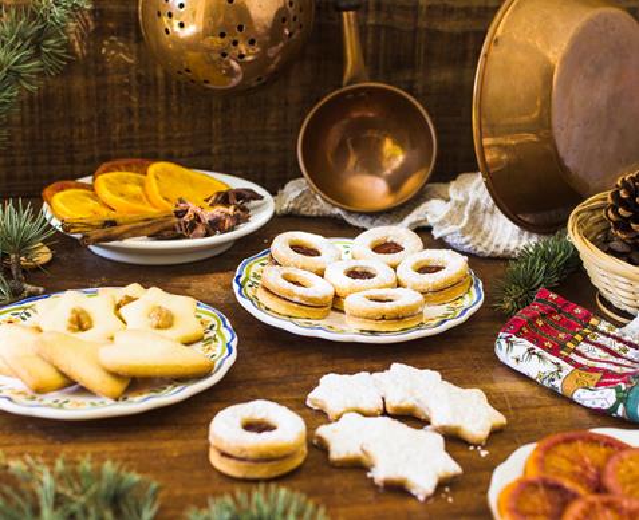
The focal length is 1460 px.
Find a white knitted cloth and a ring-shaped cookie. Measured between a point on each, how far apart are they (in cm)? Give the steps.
White knitted cloth: pixel (433, 211), depth: about 138.4 cm
Ring-shaped cookie: pixel (257, 430), depth: about 98.8 cm
Gap across the image: about 22.0 cm
Depth gap = 138.4 - 98.8 = 39.6 cm
Total distance = sqrt(gap across the image^2 + depth gap^2) = sqrt(22.0^2 + 39.6^2) = 45.3 cm
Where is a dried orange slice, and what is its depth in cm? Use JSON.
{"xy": [574, 457], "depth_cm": 95.0}
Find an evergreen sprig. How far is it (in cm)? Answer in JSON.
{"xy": [536, 272], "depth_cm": 122.3}
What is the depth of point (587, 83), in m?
1.295
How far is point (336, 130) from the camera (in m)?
1.432
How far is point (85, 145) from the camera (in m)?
1.445
